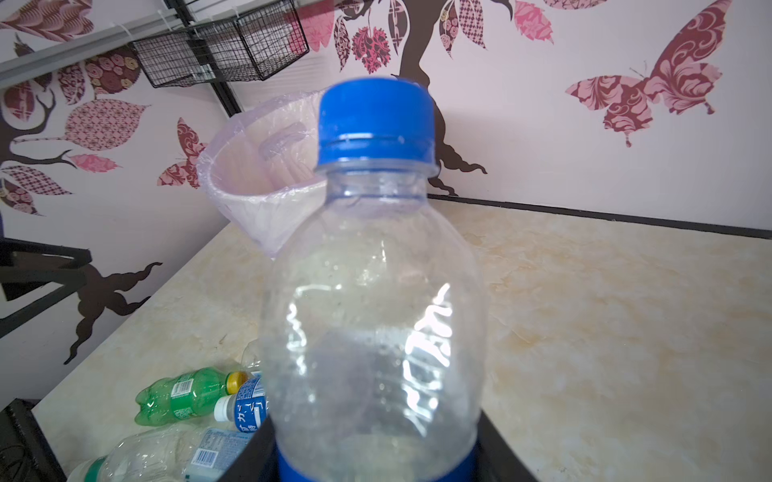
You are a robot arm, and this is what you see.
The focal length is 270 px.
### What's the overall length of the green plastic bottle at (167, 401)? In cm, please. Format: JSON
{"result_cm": 15.3}

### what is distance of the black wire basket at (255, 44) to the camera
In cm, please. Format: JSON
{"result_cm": 63.4}

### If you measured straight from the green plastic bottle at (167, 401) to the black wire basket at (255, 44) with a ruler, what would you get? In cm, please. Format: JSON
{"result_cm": 68.4}

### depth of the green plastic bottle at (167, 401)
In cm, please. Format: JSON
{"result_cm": 39.3}

